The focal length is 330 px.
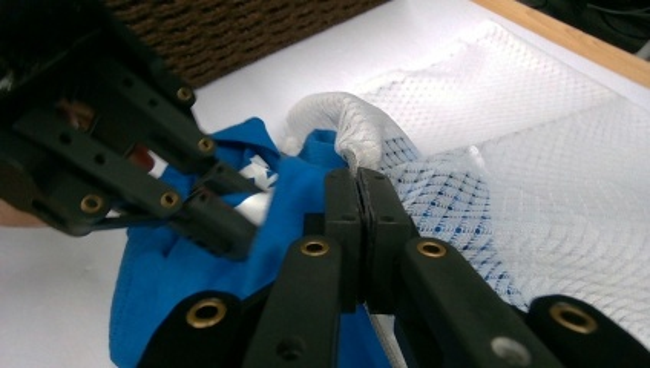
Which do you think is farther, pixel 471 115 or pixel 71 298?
pixel 471 115

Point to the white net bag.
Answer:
[537,154]

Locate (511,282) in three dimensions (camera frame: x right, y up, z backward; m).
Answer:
(0.108, -0.058, -0.192)

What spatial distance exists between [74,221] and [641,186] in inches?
12.42

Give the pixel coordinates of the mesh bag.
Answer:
(491, 164)

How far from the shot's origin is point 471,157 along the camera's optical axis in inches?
9.38

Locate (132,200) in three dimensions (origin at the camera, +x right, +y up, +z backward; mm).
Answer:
(-63, -5, -109)

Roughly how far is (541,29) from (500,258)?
25.8cm

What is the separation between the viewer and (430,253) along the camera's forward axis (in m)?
0.072

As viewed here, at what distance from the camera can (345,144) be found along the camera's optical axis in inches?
5.98

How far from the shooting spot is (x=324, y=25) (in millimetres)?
320

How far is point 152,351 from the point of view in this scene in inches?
1.98

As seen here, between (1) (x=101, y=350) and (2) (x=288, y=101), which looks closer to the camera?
(1) (x=101, y=350)

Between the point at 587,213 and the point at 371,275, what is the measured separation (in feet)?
0.673

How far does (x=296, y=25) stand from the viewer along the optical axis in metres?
0.301

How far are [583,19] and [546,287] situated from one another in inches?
60.51

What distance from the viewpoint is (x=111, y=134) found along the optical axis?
0.129 m

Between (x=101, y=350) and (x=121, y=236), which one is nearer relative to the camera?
(x=101, y=350)

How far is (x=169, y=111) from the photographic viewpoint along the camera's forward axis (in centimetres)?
12.9
